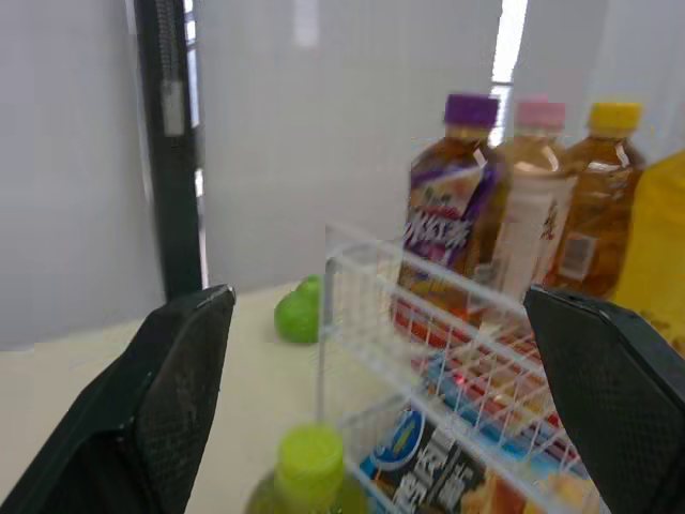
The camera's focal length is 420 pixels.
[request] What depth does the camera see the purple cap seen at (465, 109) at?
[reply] About 22.9 centimetres from the camera.
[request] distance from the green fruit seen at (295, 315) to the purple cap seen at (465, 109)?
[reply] 35.4 centimetres or so.
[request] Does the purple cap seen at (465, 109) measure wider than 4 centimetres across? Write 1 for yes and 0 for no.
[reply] 0
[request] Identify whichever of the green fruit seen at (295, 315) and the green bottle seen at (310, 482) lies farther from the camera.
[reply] The green fruit lies farther out.
